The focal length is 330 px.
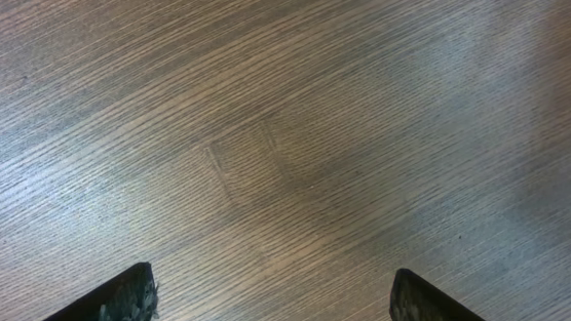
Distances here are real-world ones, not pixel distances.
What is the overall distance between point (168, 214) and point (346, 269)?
0.402ft

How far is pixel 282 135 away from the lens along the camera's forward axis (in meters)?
0.209

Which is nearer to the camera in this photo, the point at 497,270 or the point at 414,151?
the point at 414,151

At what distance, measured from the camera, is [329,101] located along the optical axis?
0.212 meters

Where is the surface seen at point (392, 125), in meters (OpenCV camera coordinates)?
(0.071, -0.023, 0.222)

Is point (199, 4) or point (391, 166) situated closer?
point (199, 4)

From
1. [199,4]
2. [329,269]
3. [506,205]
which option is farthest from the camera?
[506,205]

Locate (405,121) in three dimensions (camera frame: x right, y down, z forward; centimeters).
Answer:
(8.0, -2.6, 22.4)

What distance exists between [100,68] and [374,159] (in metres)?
0.175

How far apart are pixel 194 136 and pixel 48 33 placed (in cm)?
9.6

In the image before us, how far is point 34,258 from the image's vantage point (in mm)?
188

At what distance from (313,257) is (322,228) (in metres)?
0.021

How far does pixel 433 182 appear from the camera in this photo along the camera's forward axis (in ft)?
0.762

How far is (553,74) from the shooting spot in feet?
0.794

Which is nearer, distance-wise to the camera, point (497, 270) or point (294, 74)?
point (294, 74)

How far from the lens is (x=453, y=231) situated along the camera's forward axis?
239 millimetres

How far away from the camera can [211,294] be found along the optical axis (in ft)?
0.689

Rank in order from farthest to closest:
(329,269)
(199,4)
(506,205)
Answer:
(506,205)
(329,269)
(199,4)

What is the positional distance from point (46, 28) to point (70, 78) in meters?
0.029

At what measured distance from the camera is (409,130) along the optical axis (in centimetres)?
22.5

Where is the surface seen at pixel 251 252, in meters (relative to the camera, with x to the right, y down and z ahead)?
(-0.022, 0.059, 0.212)

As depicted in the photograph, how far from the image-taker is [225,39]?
0.197 metres

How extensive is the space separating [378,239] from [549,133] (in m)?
0.151
